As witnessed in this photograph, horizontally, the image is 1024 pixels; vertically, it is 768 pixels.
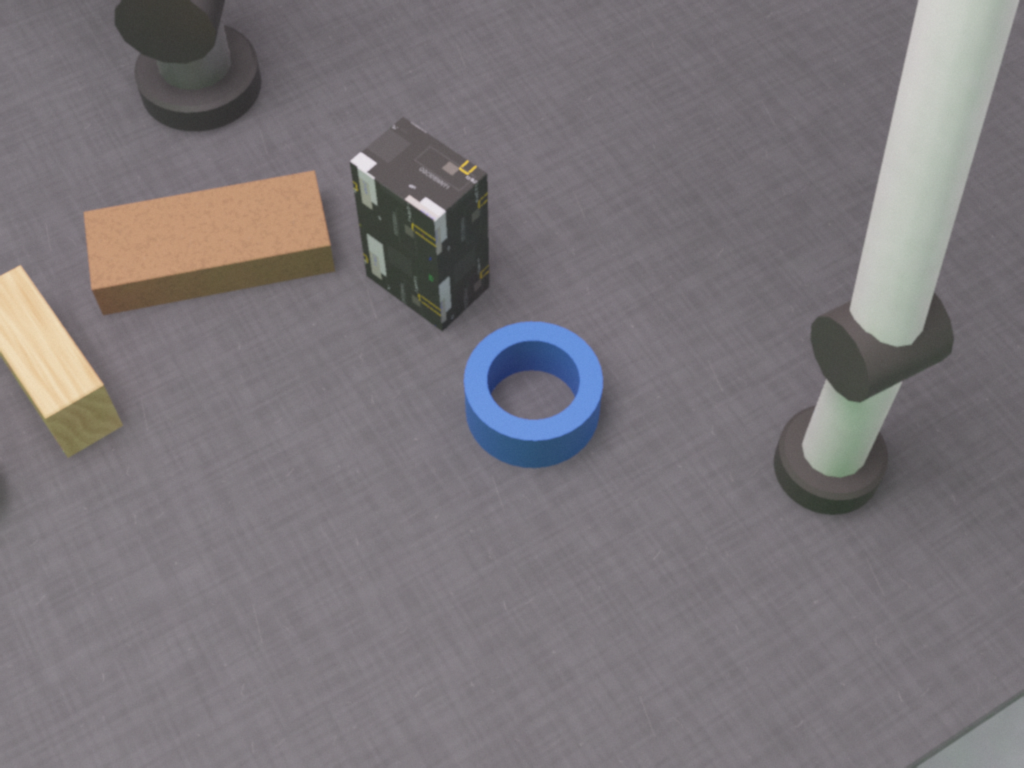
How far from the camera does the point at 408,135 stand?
3.710 ft

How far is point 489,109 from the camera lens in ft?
4.445

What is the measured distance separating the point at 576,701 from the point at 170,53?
2.215 ft

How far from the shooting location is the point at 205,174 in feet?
4.305

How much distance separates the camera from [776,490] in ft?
3.754

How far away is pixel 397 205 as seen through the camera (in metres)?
1.112

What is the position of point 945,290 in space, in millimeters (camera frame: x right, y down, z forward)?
(386, -83, 1247)

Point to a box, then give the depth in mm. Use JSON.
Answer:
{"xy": [207, 243], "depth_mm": 1220}

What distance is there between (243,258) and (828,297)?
515 mm

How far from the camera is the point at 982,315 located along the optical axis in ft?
4.047

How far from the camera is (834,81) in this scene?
1.375m

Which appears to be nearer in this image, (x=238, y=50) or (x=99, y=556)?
(x=99, y=556)

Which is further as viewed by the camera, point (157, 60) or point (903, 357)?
point (157, 60)

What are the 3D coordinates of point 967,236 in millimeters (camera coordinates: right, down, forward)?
(415, -134, 1278)

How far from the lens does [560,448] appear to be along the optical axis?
113.4 centimetres

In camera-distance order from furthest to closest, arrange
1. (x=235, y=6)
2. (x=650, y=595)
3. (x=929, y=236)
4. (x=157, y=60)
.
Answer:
(x=235, y=6) > (x=157, y=60) > (x=650, y=595) > (x=929, y=236)

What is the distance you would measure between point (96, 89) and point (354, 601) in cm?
60.2

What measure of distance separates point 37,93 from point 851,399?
2.784 ft
